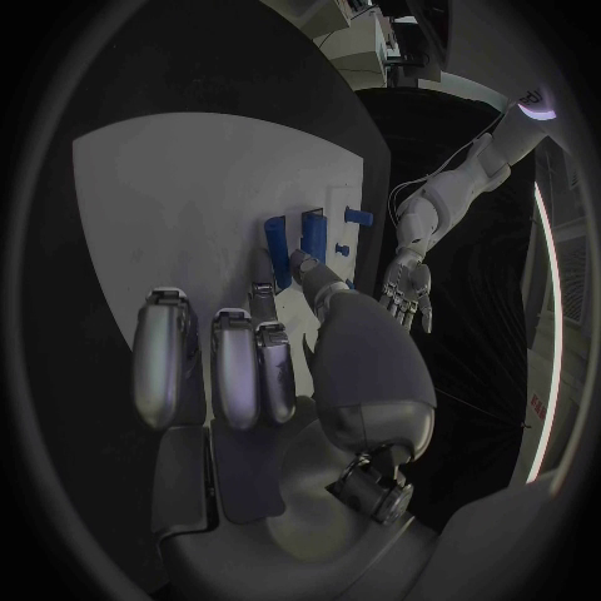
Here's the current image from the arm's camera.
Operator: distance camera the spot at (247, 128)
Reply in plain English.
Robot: The photo places the spot at (247, 128) at a depth of 9.6 centimeters.
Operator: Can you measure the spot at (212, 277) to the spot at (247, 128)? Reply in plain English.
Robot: The direct distance between the spot at (212, 277) and the spot at (247, 128) works out to 9.3 centimeters.
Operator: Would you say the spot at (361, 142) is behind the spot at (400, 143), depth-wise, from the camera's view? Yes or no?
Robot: no
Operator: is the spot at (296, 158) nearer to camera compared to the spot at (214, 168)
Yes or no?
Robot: no
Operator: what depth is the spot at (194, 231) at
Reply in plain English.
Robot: The spot at (194, 231) has a depth from the camera of 9.1 centimeters.
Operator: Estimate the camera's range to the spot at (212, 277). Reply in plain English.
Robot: The spot at (212, 277) lies at roughly 11.0 centimeters from the camera.
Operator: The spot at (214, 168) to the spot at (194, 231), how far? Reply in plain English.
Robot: distance from the spot at (214, 168) to the spot at (194, 231) is roughly 3.6 centimeters
